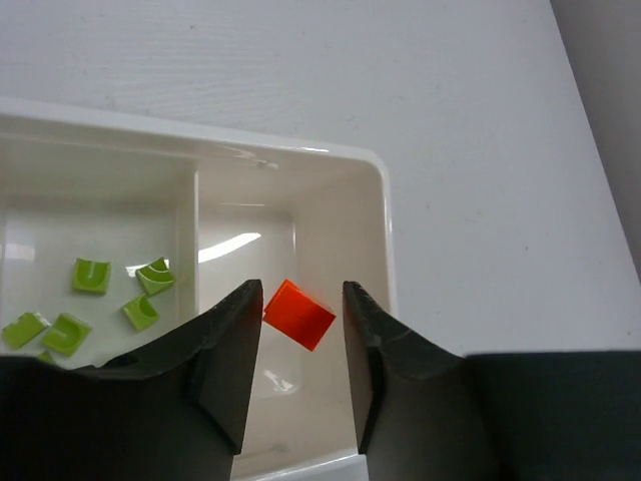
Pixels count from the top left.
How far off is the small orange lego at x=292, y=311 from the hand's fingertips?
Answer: 1.6 centimetres
